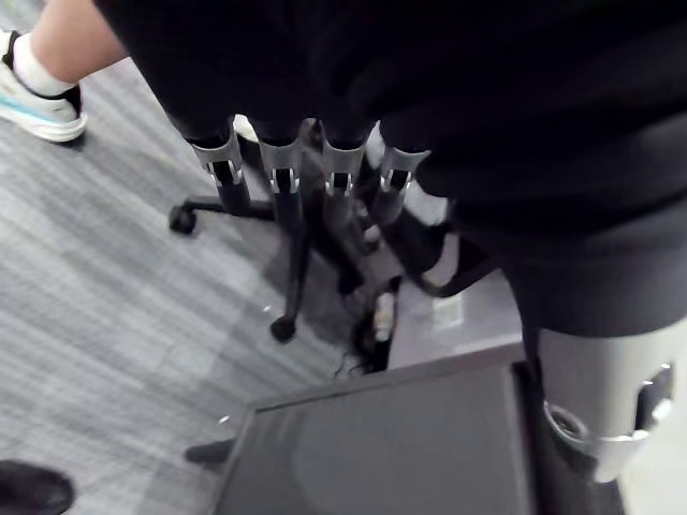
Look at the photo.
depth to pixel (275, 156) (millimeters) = 134
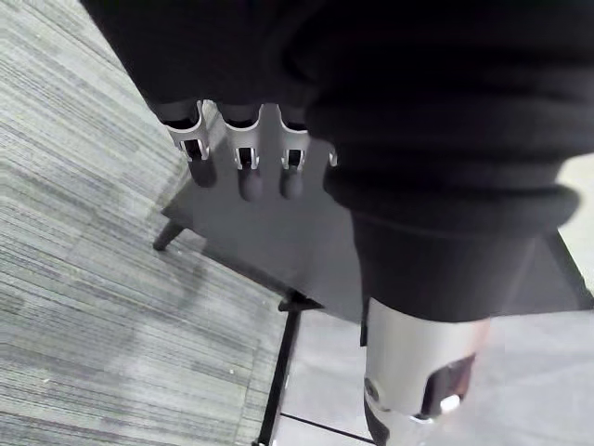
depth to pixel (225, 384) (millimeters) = 673
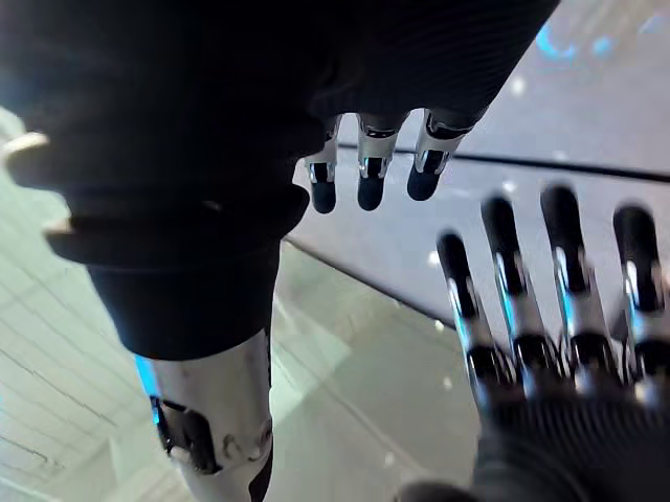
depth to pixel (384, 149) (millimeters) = 136
